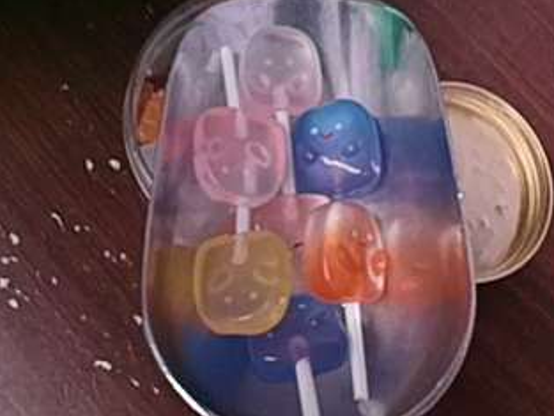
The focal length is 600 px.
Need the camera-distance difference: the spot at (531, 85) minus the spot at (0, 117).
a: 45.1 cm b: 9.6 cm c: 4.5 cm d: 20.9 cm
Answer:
c: 4.5 cm
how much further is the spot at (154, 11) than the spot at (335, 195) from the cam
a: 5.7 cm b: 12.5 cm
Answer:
b: 12.5 cm
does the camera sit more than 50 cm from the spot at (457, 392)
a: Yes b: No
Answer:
b: No
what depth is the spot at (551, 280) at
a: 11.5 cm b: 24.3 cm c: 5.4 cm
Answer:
b: 24.3 cm
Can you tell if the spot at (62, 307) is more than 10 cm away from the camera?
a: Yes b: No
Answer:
a: Yes
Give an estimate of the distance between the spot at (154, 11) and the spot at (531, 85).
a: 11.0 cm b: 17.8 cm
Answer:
b: 17.8 cm
